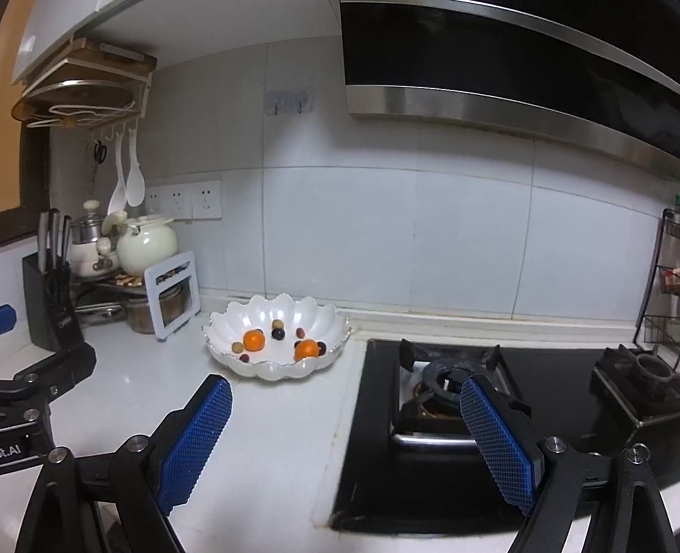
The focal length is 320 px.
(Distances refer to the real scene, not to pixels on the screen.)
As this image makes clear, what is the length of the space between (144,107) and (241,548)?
2.764ft

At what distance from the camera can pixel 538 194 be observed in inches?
22.86

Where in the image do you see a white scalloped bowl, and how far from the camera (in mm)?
(326, 322), 674 mm

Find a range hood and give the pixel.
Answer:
[522, 33]

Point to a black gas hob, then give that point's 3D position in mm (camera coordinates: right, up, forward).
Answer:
[450,395], at (159, -171, 417)

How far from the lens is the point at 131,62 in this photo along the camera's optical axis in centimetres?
43.9

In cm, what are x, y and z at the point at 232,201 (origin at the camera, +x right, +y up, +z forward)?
(-25.1, 17.7, 70.4)

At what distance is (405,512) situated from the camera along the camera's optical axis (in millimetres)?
275

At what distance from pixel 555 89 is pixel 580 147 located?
20.8cm

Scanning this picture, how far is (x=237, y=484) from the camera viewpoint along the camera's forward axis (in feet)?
1.020

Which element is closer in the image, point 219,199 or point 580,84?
point 580,84

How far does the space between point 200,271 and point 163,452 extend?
777mm

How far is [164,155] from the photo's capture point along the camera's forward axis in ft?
2.282

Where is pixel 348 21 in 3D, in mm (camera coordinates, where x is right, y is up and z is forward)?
(11, 419, 400)

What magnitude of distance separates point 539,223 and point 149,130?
3.254 feet

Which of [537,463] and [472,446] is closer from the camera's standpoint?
[537,463]

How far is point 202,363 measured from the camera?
563 millimetres

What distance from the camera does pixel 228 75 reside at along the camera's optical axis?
24.05 inches

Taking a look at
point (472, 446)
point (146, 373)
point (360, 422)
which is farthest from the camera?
point (146, 373)

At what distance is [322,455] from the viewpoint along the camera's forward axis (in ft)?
1.218
